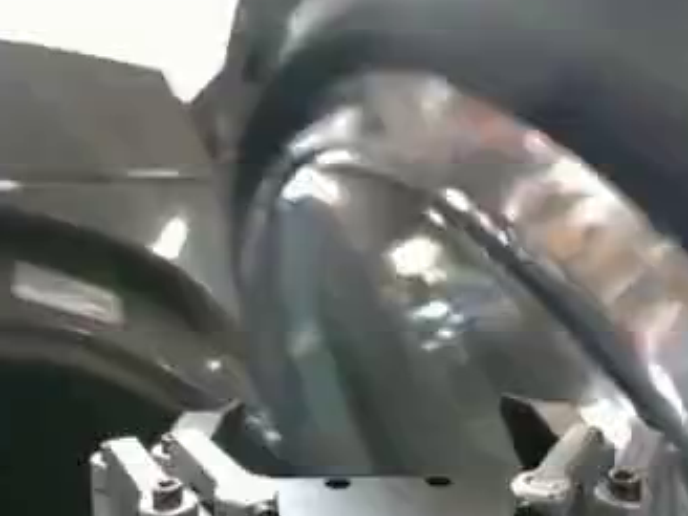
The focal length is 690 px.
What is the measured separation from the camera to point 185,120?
2.291ft

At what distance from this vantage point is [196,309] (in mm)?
536

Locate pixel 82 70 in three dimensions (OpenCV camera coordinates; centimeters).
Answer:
(-23.1, -16.6, 61.1)

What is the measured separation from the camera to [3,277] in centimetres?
43.4

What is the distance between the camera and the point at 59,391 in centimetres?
44.5

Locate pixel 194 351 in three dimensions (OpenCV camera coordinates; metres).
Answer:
(-0.111, 0.069, 0.513)

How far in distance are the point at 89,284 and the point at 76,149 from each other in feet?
0.45

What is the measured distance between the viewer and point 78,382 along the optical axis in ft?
1.47

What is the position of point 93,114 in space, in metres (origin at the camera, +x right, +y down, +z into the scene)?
(-0.215, -0.123, 0.594)

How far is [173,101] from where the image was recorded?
699 mm

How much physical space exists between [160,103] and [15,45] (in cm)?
15.0

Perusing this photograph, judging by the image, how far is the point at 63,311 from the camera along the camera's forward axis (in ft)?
1.48

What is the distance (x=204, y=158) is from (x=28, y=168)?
20.8cm

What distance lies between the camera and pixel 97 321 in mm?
466

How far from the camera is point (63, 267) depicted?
469 mm
